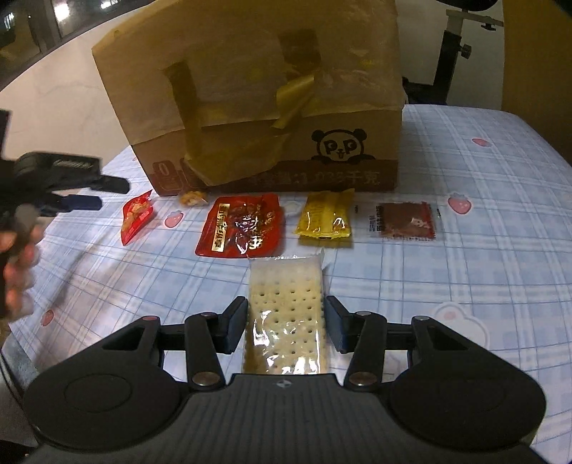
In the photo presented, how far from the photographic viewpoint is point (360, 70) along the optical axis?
16.1 centimetres

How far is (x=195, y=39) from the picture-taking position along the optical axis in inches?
6.44

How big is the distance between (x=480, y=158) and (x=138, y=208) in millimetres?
419

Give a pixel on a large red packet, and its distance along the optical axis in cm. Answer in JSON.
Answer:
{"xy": [243, 227], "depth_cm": 23.1}

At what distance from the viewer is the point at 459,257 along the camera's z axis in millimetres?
166

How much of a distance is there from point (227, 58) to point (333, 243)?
0.172 meters

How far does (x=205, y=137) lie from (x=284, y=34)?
0.384 feet

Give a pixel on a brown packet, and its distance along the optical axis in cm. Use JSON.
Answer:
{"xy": [406, 221], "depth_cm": 20.3}

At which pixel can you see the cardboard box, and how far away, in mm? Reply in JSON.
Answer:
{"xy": [268, 107], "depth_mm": 197}

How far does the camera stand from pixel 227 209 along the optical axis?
0.250 m

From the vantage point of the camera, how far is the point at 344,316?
0.321 feet

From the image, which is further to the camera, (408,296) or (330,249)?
(330,249)

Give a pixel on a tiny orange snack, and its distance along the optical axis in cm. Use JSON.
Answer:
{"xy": [193, 198], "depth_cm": 27.8}

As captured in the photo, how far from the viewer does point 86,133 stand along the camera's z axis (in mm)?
817

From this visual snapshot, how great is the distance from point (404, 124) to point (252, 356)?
1.186ft

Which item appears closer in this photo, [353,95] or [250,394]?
[250,394]

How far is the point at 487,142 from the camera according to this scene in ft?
0.878

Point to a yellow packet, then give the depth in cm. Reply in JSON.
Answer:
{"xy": [327, 218], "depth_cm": 21.2}

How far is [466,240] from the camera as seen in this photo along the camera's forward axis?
17.5 cm

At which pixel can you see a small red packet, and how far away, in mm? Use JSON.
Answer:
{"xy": [138, 218], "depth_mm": 272}

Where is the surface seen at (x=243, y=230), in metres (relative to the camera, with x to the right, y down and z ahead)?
(-0.035, -0.004, 0.229)

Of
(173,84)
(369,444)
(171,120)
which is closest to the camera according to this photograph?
(369,444)

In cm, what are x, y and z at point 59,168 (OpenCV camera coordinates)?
(-19.0, -5.6, 16.0)
